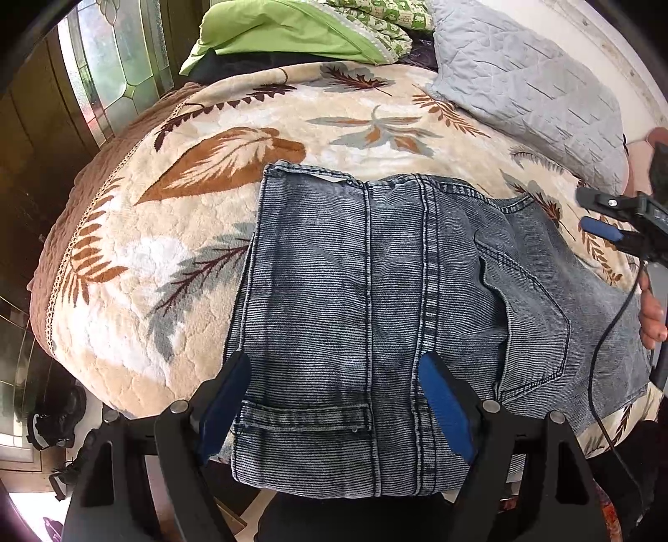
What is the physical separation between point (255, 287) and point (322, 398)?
0.068 meters

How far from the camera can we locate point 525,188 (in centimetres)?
28.3

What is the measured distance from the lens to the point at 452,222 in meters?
0.153

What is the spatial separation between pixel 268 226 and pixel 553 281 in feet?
0.857

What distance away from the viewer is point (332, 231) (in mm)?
147

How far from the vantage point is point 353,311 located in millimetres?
135

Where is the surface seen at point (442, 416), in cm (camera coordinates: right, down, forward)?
(4.0, 4.7, 7.8)

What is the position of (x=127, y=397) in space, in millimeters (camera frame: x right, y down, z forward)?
(-149, 81, 127)

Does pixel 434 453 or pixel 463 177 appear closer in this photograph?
pixel 434 453

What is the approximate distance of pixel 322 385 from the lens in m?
0.121

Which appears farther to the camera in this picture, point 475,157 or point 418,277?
point 475,157

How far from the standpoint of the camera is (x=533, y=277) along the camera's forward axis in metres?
0.186

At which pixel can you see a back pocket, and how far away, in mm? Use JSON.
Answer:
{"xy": [526, 325], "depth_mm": 138}

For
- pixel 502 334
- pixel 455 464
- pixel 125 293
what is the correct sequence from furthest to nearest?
pixel 125 293
pixel 502 334
pixel 455 464

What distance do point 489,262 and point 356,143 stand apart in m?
0.190

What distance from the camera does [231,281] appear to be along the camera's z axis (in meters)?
0.164

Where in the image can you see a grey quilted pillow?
(530, 87)

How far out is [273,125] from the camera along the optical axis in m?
0.250

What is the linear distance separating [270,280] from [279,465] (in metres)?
0.099

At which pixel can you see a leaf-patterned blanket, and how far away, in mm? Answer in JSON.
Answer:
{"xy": [175, 233], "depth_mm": 172}

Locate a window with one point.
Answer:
(112,75)
